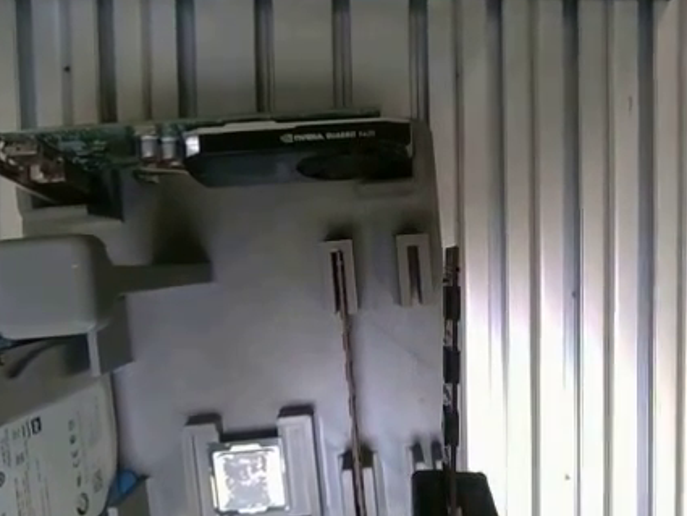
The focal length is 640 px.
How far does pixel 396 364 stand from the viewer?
12.61 inches

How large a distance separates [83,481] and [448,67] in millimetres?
259

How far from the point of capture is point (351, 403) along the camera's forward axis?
319 millimetres

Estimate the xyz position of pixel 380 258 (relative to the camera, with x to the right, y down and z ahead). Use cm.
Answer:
(1.9, 0.0, 32.0)

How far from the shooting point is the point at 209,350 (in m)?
0.323

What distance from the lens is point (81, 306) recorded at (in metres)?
0.190

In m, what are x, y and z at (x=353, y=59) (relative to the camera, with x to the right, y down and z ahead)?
(0.005, -0.099, 0.326)

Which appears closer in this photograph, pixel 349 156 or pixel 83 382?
pixel 349 156

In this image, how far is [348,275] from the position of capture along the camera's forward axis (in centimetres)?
31.0

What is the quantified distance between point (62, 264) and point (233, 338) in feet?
0.465

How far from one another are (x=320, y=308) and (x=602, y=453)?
0.550 ft

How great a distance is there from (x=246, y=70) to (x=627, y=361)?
0.246 metres

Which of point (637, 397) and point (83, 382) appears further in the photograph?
point (637, 397)

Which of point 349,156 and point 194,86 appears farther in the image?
point 194,86

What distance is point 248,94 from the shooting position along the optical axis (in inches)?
12.94

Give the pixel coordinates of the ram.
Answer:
(450, 342)

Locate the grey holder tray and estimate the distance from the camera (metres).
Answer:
(259, 351), 0.323 metres

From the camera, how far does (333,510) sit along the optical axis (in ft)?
1.042

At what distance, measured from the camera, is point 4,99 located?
0.335 metres
